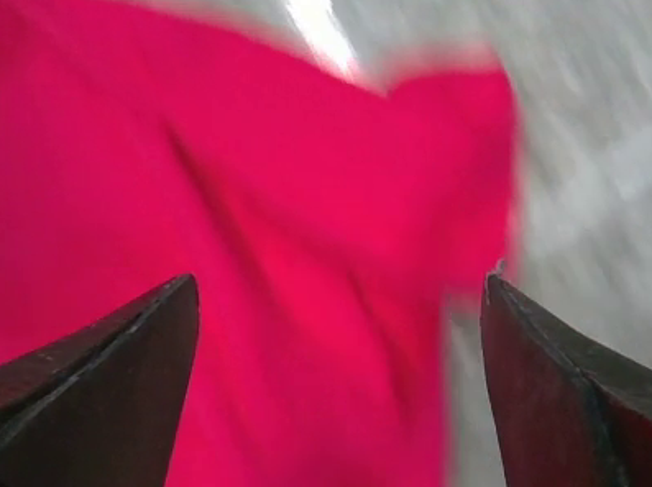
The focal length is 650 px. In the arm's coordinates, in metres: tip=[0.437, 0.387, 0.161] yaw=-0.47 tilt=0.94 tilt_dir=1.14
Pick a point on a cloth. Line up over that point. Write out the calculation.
Cloth: pixel (53, 150)
Spot straight below the gripper: (367, 273)
Offset right in the picture ≈ -0.142 m
Offset up in the picture ≈ 0.056 m
Picture right, in the arm's axes = (cos(yaw), sin(yaw)) = (cos(-0.47), sin(-0.47)) = (0.892, -0.453)
Picture up, in the arm's axes = (-sin(yaw), cos(yaw)) = (0.453, 0.892)
Move = offset right · picture right + offset up · picture up = -0.142 · (0.892, -0.453) + 0.056 · (0.453, 0.892) = (-0.101, 0.114) m
New position = tip + move = (0.437, 0.387) + (-0.101, 0.114) = (0.336, 0.501) m
Distance to move = √((-0.101)² + 0.114²) = 0.152 m
Lined up to begin with (within 0.02 m)? 0.152 ≥ 0.02, so no
